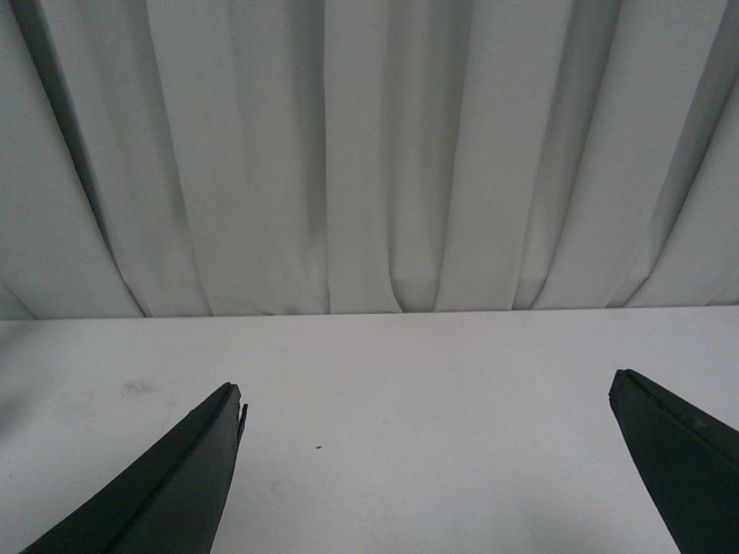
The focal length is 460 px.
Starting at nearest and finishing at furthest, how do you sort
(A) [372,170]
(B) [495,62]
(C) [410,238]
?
(B) [495,62], (A) [372,170], (C) [410,238]

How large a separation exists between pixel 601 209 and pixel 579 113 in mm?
103

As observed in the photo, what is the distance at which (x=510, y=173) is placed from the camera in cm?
44.8

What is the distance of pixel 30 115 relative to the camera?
41.4cm

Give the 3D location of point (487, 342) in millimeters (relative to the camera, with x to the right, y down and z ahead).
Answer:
(135, 69, 529)

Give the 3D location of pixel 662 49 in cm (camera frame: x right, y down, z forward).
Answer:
(24.6, -19.7, 38.3)

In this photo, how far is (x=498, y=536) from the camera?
13.12 inches

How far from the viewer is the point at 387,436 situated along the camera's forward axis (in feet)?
1.356

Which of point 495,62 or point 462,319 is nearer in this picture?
point 495,62

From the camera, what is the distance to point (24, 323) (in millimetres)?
569

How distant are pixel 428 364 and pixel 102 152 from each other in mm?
386

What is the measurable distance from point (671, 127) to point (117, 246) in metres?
0.573

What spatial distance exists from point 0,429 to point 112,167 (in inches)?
10.58

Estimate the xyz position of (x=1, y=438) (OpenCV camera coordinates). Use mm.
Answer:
(-340, 144, 420)

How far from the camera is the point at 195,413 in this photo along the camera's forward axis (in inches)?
3.41

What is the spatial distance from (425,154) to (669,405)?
0.396 metres

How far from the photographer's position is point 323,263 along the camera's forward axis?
525 mm

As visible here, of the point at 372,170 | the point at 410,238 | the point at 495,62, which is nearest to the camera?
the point at 495,62

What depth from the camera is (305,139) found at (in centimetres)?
43.5

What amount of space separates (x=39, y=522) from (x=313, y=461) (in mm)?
212

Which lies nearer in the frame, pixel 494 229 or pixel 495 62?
pixel 495 62

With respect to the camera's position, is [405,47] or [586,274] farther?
[586,274]

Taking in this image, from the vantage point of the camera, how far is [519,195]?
0.462 m
